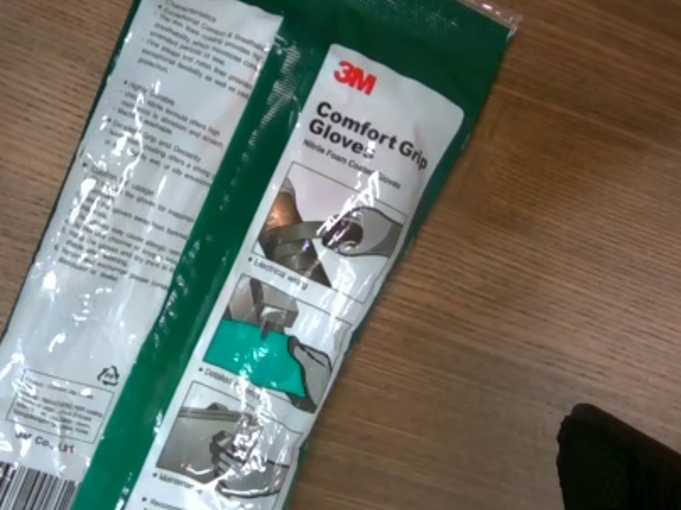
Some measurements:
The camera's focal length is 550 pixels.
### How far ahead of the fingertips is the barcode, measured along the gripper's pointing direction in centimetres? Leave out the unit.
7.9

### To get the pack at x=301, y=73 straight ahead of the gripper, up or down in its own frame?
up

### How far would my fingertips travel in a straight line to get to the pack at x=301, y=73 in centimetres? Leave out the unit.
14.9

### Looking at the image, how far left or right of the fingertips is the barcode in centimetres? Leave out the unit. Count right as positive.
-9.7

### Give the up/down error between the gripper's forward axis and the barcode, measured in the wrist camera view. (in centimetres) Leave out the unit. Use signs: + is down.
11.2

